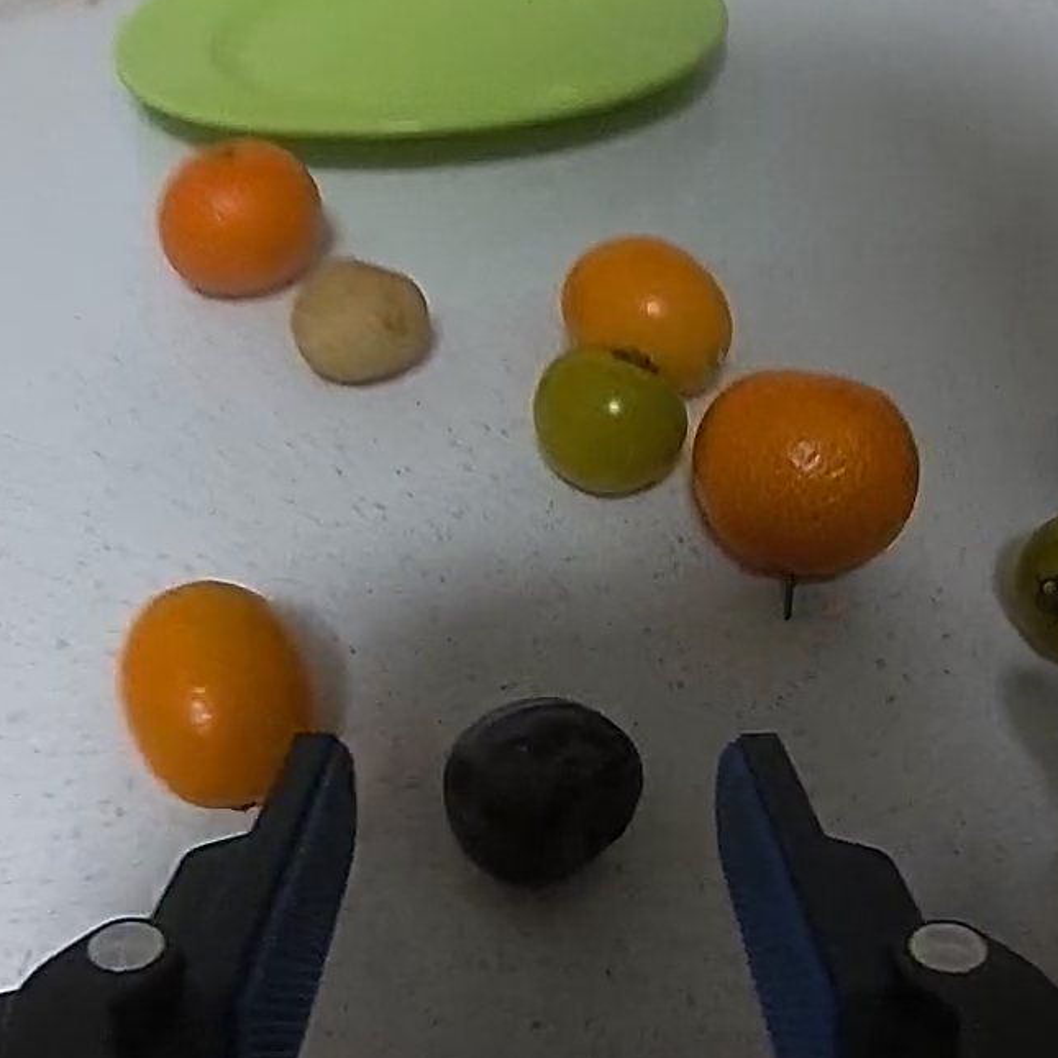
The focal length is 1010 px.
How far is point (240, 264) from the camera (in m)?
0.23
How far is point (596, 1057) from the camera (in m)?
0.13
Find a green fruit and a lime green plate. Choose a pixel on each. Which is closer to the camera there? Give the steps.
Green fruit: pixel (606, 414), depth ≈ 18.3 cm
Lime green plate: pixel (386, 20), depth ≈ 34.9 cm
Depths: 18.3 < 34.9
Closer: green fruit
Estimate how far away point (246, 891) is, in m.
0.09
